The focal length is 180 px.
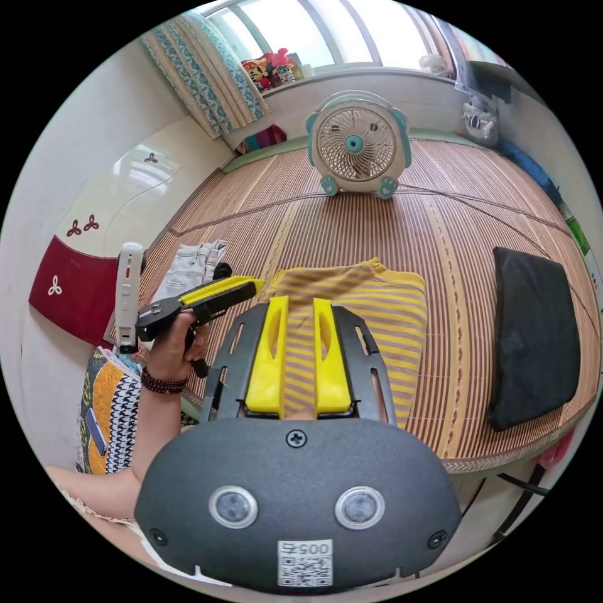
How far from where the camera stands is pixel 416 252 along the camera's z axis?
441 millimetres

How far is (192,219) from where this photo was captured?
113.1cm

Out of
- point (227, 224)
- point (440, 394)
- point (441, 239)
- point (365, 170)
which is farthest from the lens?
point (227, 224)

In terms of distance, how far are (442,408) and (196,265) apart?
0.802m

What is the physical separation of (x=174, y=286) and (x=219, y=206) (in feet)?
2.623

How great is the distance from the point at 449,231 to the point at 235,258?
31.70 inches

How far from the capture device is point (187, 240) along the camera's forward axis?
1.001 meters

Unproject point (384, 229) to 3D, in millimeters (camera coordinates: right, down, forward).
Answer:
(264, -251, 514)

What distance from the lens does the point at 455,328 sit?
32.6 cm

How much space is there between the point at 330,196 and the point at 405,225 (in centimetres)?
35.5

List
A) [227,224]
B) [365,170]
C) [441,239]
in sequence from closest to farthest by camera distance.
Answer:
[441,239] < [365,170] < [227,224]

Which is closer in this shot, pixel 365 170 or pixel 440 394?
pixel 440 394

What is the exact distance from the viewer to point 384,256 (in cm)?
47.2

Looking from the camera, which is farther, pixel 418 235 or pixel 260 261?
pixel 260 261

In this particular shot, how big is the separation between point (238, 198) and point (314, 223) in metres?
0.729

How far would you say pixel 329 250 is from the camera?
1.779 ft

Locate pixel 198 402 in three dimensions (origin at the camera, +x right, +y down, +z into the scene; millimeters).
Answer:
(-352, 320, 471)

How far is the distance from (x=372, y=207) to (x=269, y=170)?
95.1 centimetres

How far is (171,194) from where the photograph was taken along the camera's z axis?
1052mm

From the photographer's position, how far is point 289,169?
37.89 inches

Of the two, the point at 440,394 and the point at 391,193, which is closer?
the point at 440,394

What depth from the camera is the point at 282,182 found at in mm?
890

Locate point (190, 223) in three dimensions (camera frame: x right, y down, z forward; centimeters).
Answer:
(-88.3, -63.4, 111.2)
